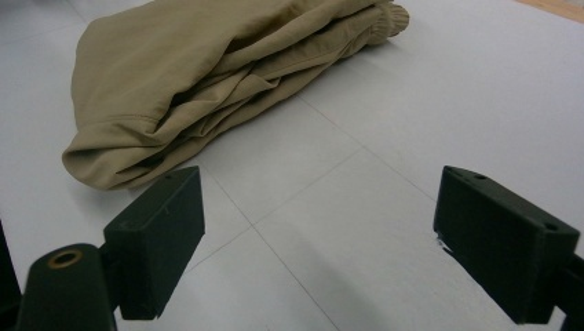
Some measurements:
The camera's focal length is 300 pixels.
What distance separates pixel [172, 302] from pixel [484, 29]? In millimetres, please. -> Best guess: 364 millimetres.
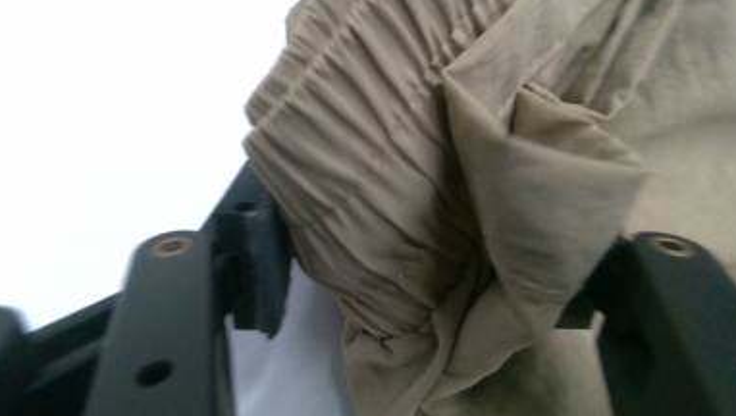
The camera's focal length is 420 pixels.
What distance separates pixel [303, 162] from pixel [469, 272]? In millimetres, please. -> Best guess: 42 millimetres.
